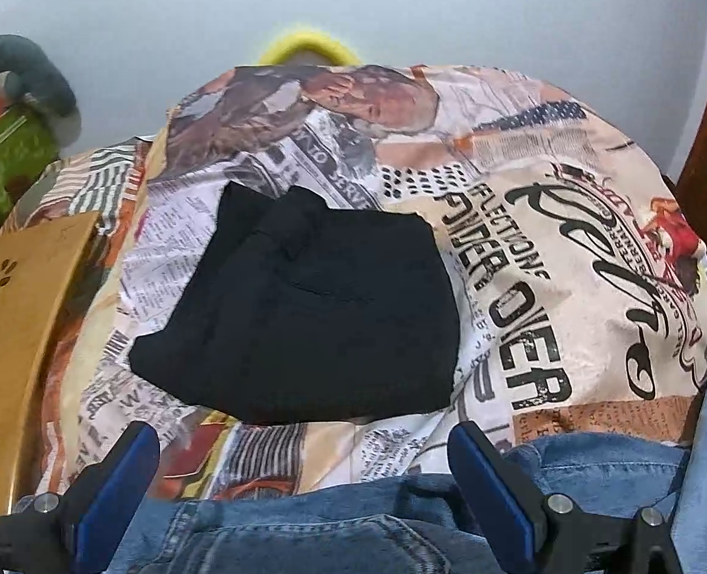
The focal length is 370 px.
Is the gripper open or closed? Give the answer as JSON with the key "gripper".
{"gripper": "open"}

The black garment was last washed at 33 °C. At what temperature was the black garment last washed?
33 °C

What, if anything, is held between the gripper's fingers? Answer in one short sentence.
Nothing is held between the gripper's fingers.

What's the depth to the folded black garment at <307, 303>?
About 12.9 in

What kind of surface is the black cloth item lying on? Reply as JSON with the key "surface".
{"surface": "printed fabric cover with newspaper-style text and pictures"}

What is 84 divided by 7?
12

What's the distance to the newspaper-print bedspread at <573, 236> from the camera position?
About 11.4 in

